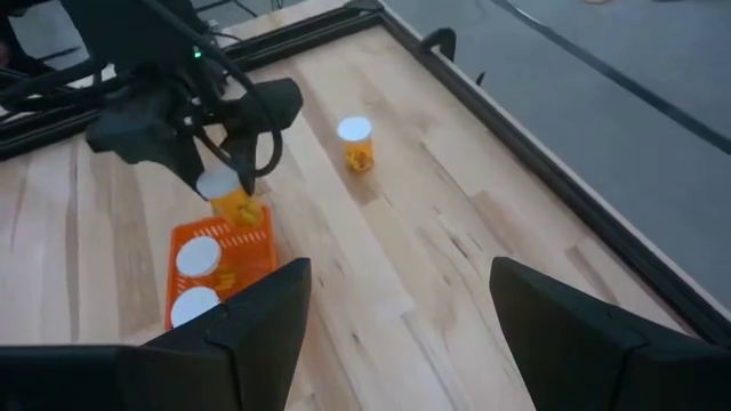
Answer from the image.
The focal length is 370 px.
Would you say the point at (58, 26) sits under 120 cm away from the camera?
Nope.
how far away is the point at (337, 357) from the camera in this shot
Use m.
0.377 m.
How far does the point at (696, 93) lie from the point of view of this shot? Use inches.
68.9 in.
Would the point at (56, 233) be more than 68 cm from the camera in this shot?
Nope.
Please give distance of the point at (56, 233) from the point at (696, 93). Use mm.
2429 mm.
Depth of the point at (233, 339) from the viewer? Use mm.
61 mm.
